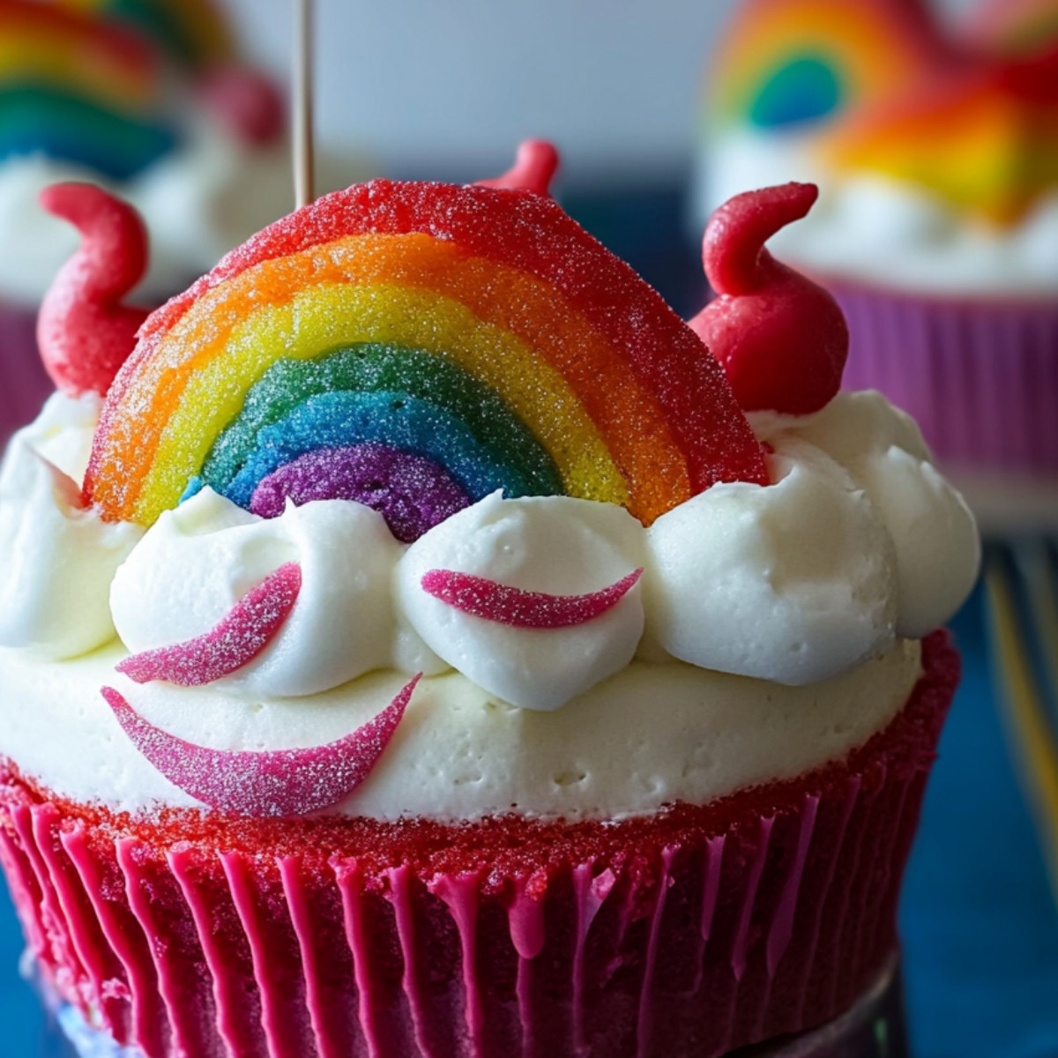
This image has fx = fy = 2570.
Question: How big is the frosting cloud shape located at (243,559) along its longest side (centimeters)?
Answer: Maybe 2.0 cm.

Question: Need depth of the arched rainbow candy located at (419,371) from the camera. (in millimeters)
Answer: 192 mm from the camera.

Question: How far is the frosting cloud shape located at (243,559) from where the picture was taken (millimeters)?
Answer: The frosting cloud shape located at (243,559) sits about 188 mm away.

